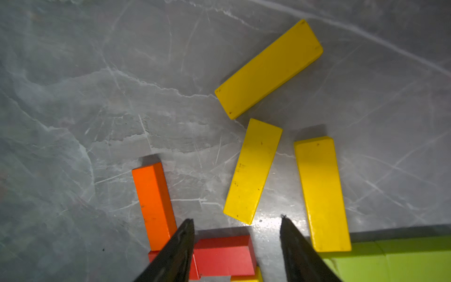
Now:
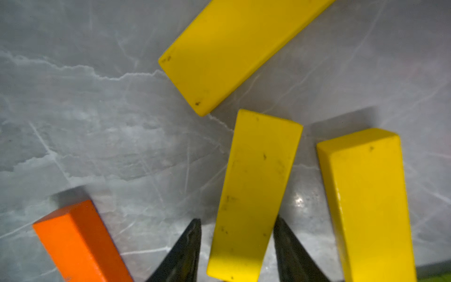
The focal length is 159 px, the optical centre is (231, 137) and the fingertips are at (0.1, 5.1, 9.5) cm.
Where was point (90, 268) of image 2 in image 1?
[156, 201]
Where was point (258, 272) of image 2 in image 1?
[253, 214]
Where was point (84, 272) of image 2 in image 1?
[152, 203]
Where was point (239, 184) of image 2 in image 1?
[246, 157]
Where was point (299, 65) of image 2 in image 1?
[285, 98]
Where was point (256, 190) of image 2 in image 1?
[256, 162]
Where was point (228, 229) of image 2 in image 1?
[238, 183]
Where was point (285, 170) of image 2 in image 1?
[272, 151]
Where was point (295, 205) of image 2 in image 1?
[280, 179]
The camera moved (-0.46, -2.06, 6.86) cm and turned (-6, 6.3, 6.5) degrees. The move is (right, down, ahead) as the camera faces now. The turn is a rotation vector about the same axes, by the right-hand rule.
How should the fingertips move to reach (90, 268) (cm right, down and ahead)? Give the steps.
Match in image 1: (156, 201)
Lens distortion: small
With the camera's turn undone = (156, 201) rotated by (6, -6.3, -6.5) degrees = (144, 194)
Disparity in y = 194 − 268 = -74 px
Pixels from centre = 194 − 137 = 57 px
Depth = (focal length × move down − pixels from centre × move ahead) ÷ disparity = (159 × (-2.06) − 57 × 6.86) ÷ (-74) = (-327.54 − 391.02) ÷ (-74) = -718.56 ÷ (-74) = 9.7 cm
Right of the camera ≈ -8.7 cm
Down from the camera ≈ 7.5 cm
Offset = (right, down, depth) − fingertips = (-8.7, 7.5, 9.7) − (0.1, 5.1, 9.5) = (-8.8, 2.4, 0.2) cm
If I closed now, would that point be between the fingertips? no
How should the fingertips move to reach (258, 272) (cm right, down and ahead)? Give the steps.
Match in image 1: (253, 214)
Lens distortion: small
With the camera's turn undone = (253, 214) rotated by (6, -6.3, -6.5) degrees = (242, 192)
Disparity in y = 192 − 272 = -80 px
Pixels from centre = 192 − 137 = 55 px
Depth = (focal length × move down − pixels from centre × move ahead) ÷ disparity = (159 × (-2.06) − 55 × 6.86) ÷ (-80) = (-327.54 − 377.3) ÷ (-80) = -704.84 ÷ (-80) = 8.8 cm
Right of the camera ≈ 1.5 cm
Down from the camera ≈ 7.0 cm
Offset = (right, down, depth) − fingertips = (1.5, 7.0, 8.8) − (0.1, 5.1, 9.5) = (1.4, 1.9, -0.7) cm
If I closed now, would that point be between the fingertips? maybe
